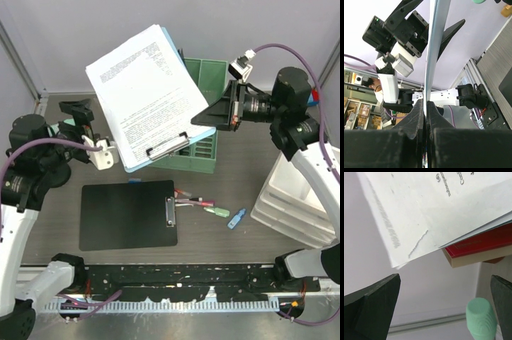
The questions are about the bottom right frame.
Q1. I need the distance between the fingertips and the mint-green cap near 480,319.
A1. 104 mm

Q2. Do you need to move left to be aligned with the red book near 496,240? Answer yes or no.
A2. No

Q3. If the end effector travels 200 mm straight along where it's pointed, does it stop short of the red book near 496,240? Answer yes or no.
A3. No

